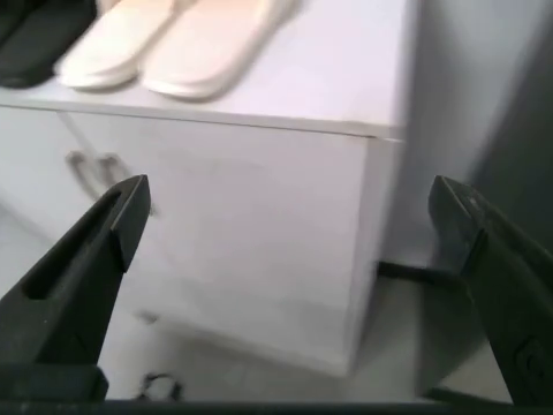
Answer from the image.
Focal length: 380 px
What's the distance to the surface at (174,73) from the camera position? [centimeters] It's about 28.2 centimeters away.
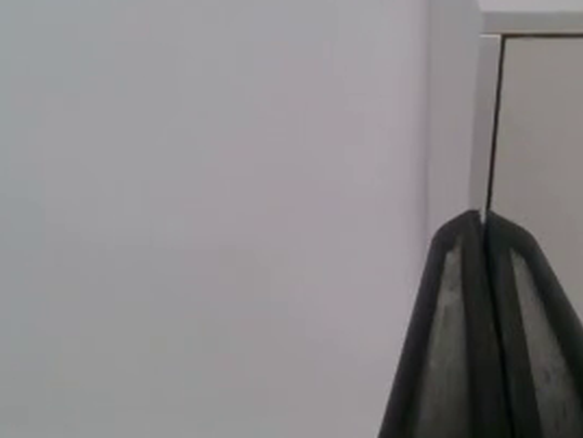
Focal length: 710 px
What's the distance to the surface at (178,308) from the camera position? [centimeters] It's about 74.3 centimeters away.
